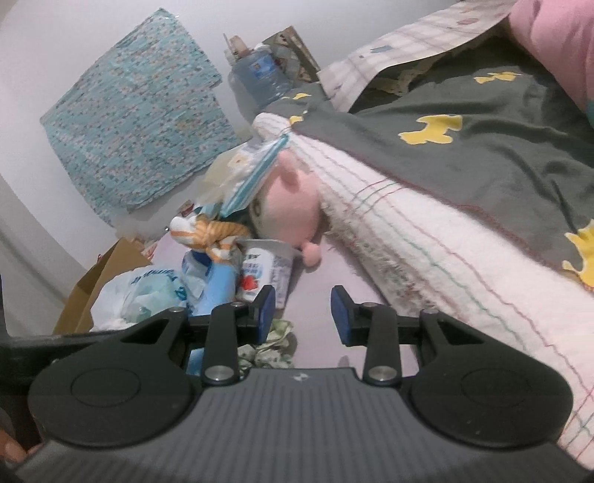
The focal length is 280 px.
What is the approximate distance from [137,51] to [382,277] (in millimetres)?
2152

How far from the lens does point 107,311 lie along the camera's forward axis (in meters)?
0.325

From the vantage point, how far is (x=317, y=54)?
1.743m

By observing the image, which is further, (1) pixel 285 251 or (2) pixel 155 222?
(2) pixel 155 222

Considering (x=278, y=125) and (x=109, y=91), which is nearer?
(x=278, y=125)

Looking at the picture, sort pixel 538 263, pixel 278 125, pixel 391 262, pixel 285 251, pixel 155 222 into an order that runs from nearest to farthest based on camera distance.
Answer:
pixel 538 263, pixel 391 262, pixel 285 251, pixel 278 125, pixel 155 222

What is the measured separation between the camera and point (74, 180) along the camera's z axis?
1.637 meters

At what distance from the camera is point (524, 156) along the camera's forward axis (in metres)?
0.198

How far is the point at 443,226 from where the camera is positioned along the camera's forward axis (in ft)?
0.630

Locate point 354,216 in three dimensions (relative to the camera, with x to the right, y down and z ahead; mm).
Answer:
(48, -16, 257)

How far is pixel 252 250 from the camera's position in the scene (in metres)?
0.298

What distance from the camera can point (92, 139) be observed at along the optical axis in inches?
61.69

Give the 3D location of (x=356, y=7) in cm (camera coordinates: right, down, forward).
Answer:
(41.0, -173.9, 160.4)

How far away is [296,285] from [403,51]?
494mm

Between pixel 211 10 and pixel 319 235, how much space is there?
199.7cm

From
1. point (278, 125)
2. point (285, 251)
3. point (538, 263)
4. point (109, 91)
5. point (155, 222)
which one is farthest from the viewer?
point (155, 222)

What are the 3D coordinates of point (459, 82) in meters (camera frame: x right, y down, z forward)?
(0.265, -0.257, 0.370)

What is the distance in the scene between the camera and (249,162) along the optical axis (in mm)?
280

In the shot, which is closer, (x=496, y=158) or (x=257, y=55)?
(x=496, y=158)

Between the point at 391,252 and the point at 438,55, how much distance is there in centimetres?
41.4

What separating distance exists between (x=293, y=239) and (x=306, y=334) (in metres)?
0.105

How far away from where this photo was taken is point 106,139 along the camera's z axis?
1.609 m

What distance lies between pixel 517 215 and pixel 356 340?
17.2 centimetres
